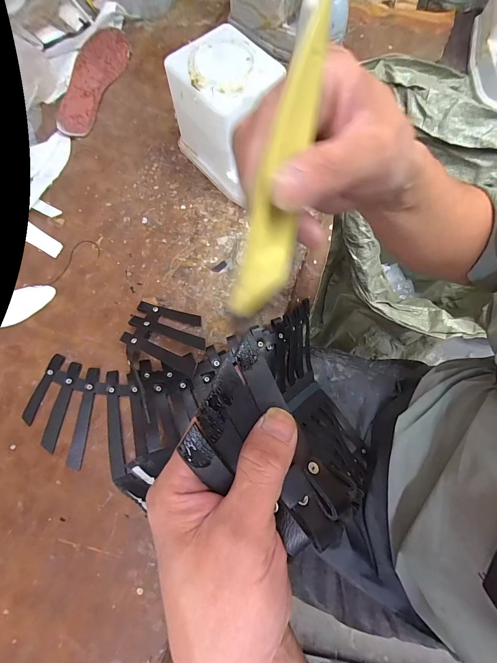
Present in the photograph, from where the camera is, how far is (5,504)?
0.321 metres

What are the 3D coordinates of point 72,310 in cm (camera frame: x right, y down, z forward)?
(-22.2, -2.7, 38.0)

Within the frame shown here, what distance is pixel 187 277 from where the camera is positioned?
0.391m

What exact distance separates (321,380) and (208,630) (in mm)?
383

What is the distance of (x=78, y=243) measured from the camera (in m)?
0.407

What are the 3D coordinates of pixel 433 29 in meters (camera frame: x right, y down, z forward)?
(0.306, -0.499, 0.497)

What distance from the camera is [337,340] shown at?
77.7cm

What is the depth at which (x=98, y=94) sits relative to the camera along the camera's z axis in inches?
18.96

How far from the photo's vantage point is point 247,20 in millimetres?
495

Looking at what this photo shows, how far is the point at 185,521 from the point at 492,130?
2.051ft

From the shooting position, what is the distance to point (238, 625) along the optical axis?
110 millimetres

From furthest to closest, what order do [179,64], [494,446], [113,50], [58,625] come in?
[113,50], [179,64], [58,625], [494,446]

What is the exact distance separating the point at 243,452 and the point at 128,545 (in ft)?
0.873

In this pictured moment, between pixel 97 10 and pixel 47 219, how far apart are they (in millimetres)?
429

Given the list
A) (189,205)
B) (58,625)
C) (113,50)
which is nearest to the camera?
(58,625)

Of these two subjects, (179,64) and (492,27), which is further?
(492,27)

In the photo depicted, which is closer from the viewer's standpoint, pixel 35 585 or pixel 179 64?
pixel 35 585

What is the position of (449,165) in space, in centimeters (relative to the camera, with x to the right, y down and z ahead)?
(32.9, -27.3, 49.3)

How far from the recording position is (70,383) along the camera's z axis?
1.149 feet

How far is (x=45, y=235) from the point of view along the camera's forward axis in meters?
0.410

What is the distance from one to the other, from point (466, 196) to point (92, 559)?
491mm

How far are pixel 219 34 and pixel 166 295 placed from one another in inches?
11.87

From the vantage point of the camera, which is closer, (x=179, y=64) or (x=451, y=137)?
(x=179, y=64)
